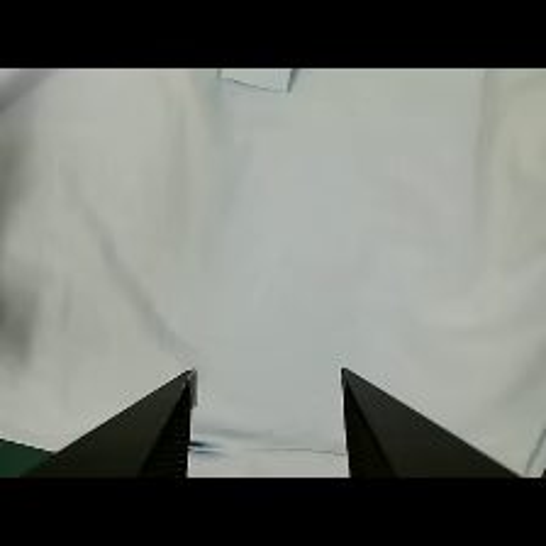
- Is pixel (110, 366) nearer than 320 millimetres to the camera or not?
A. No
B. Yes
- A.
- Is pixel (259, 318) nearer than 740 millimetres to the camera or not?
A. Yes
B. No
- A.
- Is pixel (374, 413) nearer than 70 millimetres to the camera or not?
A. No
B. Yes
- A.
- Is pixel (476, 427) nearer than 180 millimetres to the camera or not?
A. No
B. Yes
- A.
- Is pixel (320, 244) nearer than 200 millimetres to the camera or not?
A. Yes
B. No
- B.
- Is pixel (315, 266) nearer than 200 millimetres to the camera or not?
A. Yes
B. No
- B.
